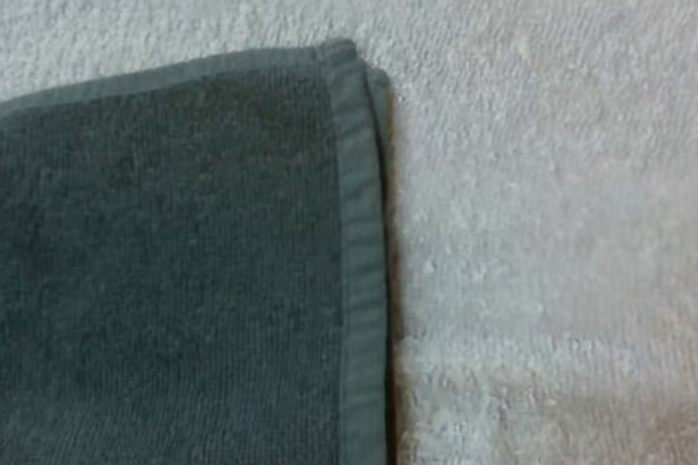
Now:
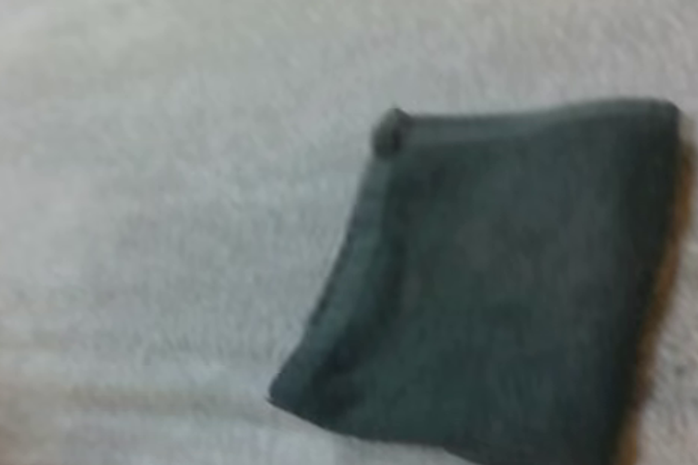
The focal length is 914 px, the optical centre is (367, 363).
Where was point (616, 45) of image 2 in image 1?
[413, 83]
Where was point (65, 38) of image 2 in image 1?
out of view
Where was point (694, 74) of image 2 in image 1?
[507, 141]
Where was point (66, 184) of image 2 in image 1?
out of view
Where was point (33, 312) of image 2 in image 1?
out of view
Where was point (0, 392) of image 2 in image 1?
out of view
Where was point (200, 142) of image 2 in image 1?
out of view
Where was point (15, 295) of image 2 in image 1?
out of view
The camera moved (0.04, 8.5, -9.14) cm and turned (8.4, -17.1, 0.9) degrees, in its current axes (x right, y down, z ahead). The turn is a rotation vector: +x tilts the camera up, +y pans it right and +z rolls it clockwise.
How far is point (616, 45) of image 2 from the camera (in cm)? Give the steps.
Same point in image 1: (413, 83)
Lens distortion: small
Without the rotation = (413, 83) rotated by (-8.4, 17.1, -0.9) degrees = (689, 210)
Disparity in y = 210 − 45 = 165 px
Pixels from centre = 210 − 363 = -153 px
Depth = (focal length × move down − pixels from centre × move ahead) ÷ disparity = (914 × 8.5 − (-153) × (-9.14)) ÷ 165 = (7769 − 1398.42) ÷ 165 = 6370.58 ÷ 165 = 38.6 cm
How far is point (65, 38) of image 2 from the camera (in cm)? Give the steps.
Same point in image 1: out of view, so can't triangulate
Estimated depth ≈ 62.2 cm
